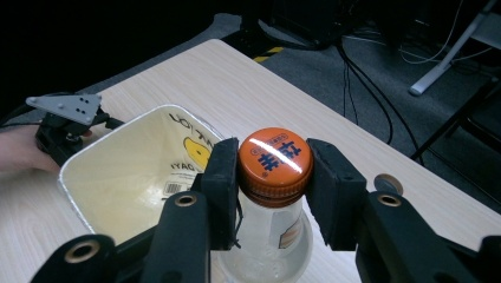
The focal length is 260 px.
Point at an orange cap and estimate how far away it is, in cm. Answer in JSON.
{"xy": [275, 157], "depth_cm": 9.0}
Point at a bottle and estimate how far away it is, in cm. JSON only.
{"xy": [273, 190], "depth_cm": 8.4}
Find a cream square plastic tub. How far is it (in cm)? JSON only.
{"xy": [141, 164], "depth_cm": 36.5}
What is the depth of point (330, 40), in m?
1.685
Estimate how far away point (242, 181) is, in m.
0.090
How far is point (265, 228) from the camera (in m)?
0.099
